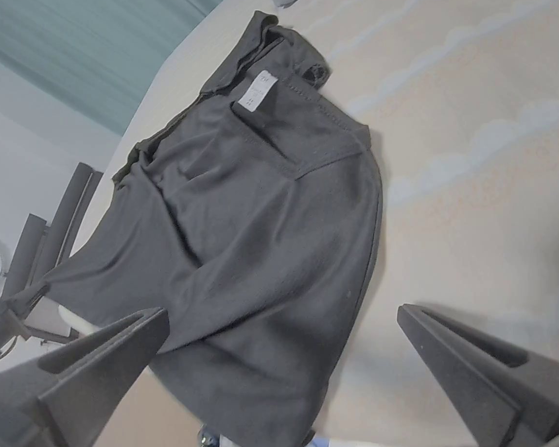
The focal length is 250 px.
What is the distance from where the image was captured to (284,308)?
0.140 metres

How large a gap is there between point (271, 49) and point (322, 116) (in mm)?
176

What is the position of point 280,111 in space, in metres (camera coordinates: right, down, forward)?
(0.001, -0.089, 0.190)

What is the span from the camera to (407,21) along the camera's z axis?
14.8 cm

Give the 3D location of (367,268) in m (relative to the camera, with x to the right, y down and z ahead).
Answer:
(0.043, 0.022, 0.120)

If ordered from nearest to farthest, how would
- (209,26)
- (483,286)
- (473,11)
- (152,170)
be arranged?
(483,286) → (473,11) → (152,170) → (209,26)

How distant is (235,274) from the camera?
164 millimetres

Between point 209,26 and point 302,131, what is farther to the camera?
point 209,26

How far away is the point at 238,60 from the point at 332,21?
0.428ft

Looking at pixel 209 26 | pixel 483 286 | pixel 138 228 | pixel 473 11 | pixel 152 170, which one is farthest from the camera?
pixel 209 26

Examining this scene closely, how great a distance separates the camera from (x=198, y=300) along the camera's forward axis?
176mm

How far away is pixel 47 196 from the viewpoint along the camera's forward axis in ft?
6.050

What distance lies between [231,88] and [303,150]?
202 millimetres

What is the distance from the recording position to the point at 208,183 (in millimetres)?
232

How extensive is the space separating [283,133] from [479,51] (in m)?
0.148

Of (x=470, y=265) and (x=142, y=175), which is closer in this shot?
(x=470, y=265)

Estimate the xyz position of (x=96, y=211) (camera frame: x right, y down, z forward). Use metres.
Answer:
(-0.571, -0.022, 0.684)

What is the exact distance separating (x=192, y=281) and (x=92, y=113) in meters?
2.715

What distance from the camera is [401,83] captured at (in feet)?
0.453

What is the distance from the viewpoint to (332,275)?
0.130 metres

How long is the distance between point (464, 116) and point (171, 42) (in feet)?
6.456

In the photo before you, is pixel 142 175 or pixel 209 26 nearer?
pixel 142 175

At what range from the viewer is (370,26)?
174 millimetres
